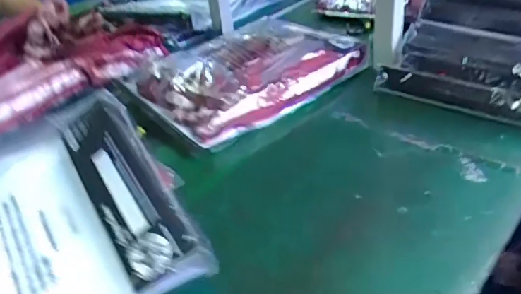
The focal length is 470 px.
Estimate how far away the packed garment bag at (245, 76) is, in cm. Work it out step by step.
Edges: (158, 117), (348, 35)
Actual size ≈ 40.1 cm
Size in pixels = √((348 - 158)² + (117 - 35)²) = 207 px
Distance from the camera = focal length × actual size / size in pixels = 470 × 40.1 / 207 = 91.0 cm
